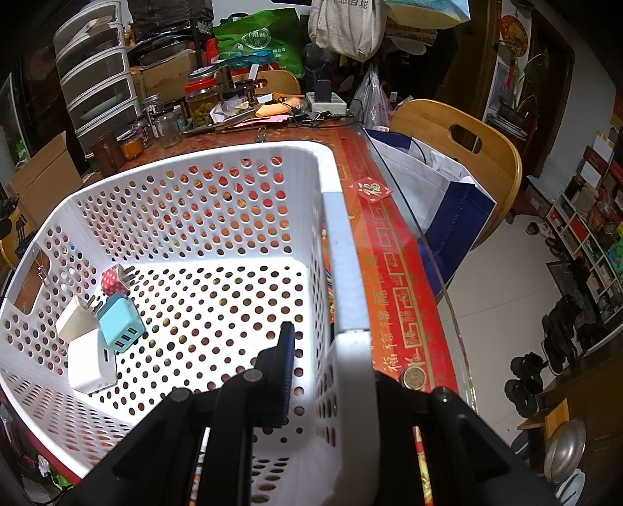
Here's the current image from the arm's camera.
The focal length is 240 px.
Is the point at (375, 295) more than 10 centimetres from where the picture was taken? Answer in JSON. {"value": true}
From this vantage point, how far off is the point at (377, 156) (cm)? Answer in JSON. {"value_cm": 40.5}
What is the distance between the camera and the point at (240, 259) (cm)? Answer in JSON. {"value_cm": 23.6}
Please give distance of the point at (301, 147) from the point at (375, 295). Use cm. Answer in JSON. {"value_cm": 15.0}
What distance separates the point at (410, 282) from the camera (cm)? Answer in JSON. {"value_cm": 23.3}
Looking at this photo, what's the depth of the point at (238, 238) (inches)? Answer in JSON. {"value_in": 8.6}
